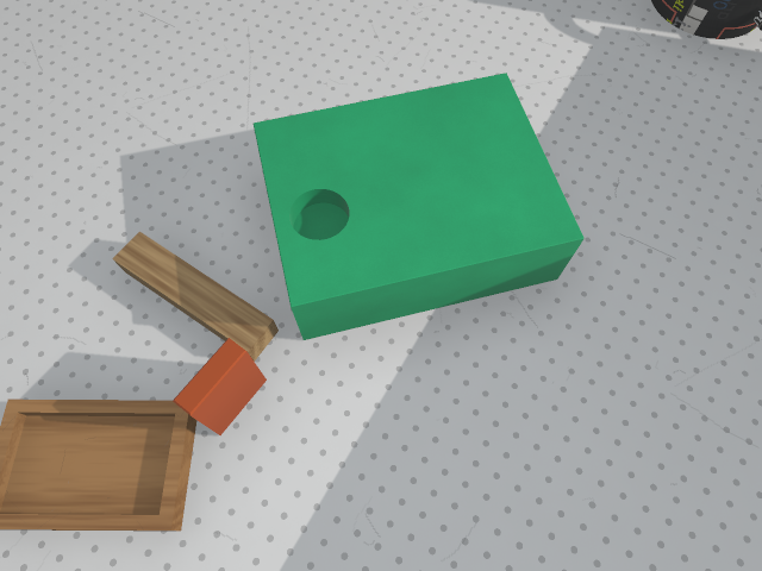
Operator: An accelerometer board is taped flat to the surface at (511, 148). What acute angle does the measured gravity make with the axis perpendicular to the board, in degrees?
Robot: 0 degrees.
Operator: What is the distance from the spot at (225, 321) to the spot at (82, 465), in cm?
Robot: 10.1 centimetres.
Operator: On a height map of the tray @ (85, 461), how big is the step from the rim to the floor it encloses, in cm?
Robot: 0.8 centimetres.
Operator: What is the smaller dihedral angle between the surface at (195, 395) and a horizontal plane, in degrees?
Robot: 1 degree.
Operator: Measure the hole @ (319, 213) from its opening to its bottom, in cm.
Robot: 1.4 centimetres.
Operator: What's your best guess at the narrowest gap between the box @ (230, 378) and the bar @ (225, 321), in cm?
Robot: 0.4 centimetres.
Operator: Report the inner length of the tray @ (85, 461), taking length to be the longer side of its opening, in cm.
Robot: 8.2 centimetres.
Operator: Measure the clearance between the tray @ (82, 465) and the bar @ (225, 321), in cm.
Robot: 3.7 centimetres.
